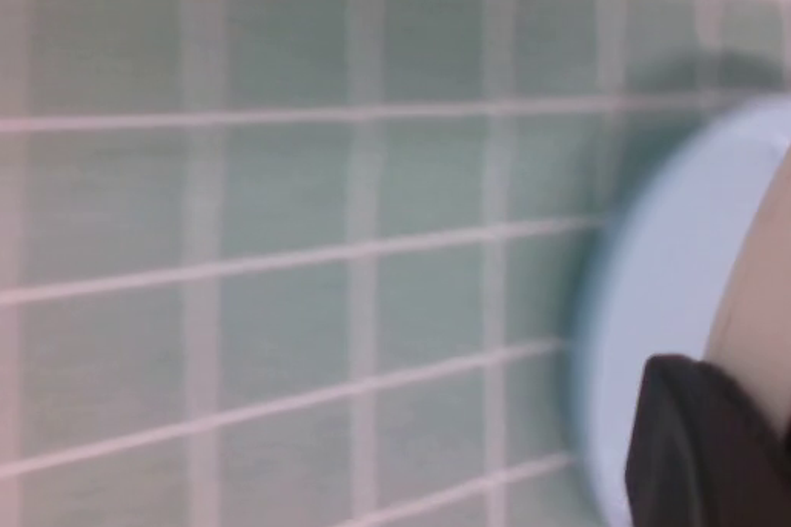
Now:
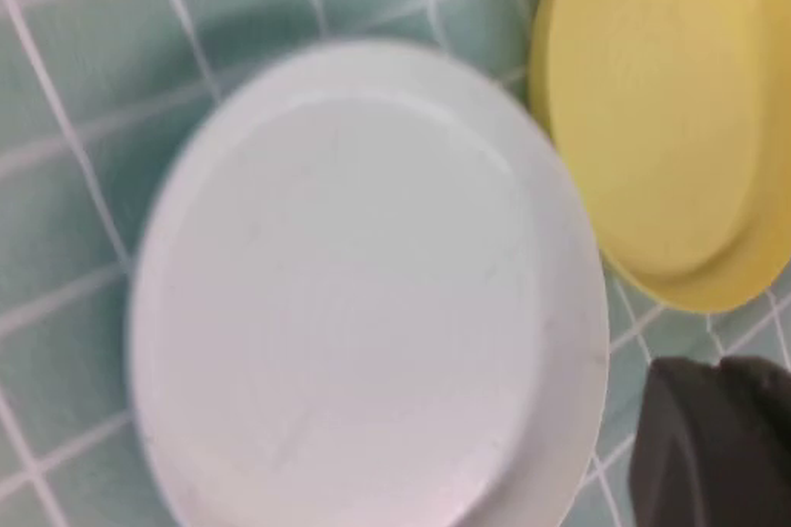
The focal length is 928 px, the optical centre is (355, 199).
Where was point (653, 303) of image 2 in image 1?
out of view
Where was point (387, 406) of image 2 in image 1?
hidden
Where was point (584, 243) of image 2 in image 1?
out of view
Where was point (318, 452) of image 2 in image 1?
hidden
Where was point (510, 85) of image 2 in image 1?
out of view
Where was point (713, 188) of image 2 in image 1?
out of view
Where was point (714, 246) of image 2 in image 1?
out of view
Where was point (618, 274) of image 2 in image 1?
out of view
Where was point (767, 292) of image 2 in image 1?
out of view
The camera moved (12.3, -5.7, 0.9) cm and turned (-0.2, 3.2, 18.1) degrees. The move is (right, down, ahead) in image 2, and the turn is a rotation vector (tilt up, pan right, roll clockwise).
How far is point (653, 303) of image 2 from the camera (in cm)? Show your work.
Same point in image 1: out of view, so can't triangulate
Estimated depth ≈ 45.0 cm
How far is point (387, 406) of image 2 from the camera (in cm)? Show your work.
Same point in image 1: hidden, so can't triangulate
Estimated depth ≈ 35.5 cm
